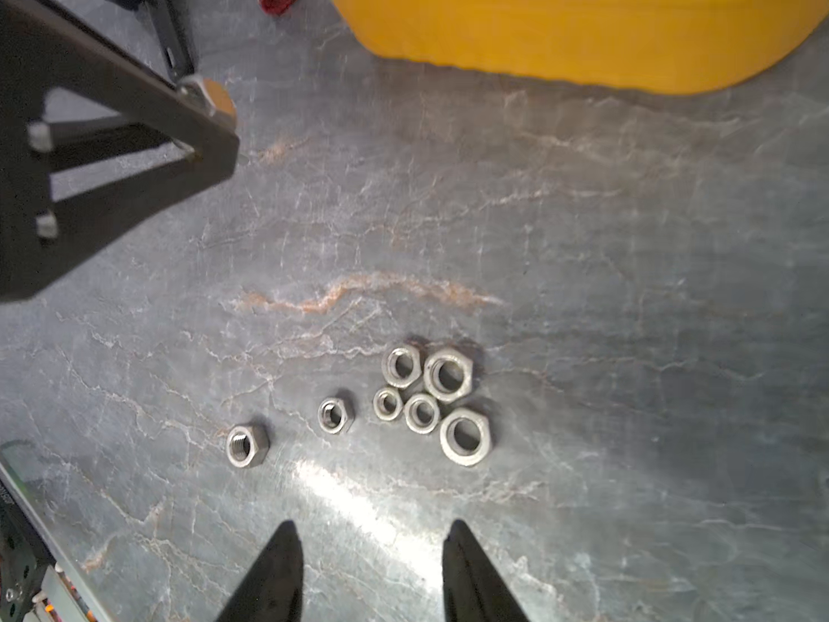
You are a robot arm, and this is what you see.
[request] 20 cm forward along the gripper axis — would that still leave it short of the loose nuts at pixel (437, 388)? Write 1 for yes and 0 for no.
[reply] 0
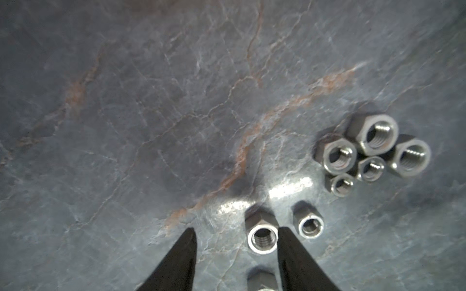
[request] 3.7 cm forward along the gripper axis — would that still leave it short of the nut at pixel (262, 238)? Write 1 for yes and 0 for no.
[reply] 0
